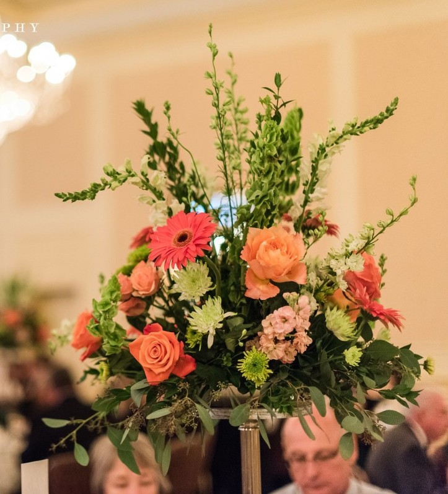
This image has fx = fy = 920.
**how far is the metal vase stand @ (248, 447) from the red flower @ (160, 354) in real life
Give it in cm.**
23 centimeters

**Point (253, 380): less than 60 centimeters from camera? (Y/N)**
N

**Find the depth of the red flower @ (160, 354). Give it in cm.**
135 centimeters

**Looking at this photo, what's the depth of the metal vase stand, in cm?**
145 centimeters

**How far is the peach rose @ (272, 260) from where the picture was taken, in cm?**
134 centimeters

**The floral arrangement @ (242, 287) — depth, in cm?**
143 centimeters

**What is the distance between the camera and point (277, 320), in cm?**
135 centimeters

